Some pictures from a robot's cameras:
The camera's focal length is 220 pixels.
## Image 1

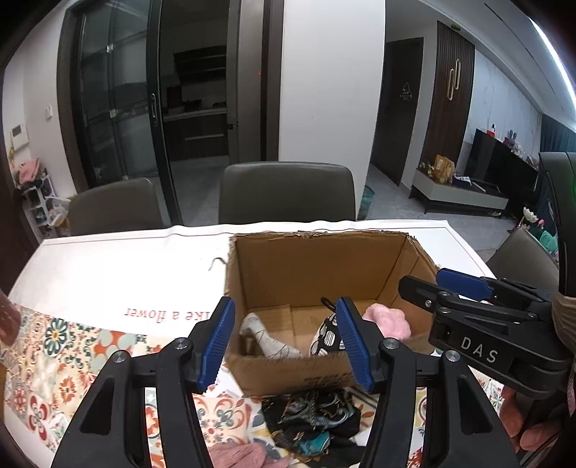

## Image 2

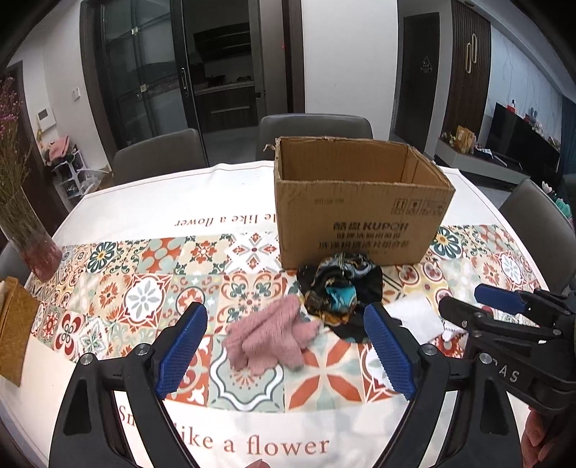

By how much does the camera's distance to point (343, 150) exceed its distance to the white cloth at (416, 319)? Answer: ~76 millimetres
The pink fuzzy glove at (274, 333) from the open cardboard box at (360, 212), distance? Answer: ~166 millimetres
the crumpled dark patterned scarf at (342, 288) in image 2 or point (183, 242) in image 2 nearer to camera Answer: the crumpled dark patterned scarf at (342, 288) in image 2
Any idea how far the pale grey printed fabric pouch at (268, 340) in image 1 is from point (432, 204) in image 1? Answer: ~2540 millimetres
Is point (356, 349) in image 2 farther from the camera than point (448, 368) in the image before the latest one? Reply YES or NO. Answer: YES
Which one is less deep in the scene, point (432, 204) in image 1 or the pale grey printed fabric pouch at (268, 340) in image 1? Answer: the pale grey printed fabric pouch at (268, 340) in image 1
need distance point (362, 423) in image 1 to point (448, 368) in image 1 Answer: ~238 millimetres
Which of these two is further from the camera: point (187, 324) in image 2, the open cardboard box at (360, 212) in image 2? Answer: the open cardboard box at (360, 212) in image 2
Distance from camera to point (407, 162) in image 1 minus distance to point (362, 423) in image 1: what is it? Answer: ~2134 millimetres
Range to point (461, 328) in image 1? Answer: ~70 millimetres
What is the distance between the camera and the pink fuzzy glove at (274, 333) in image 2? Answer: ~222 millimetres
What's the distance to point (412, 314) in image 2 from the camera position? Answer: ~261 millimetres
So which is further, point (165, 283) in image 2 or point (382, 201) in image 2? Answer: point (165, 283) in image 2
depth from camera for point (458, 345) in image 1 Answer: ~70 millimetres
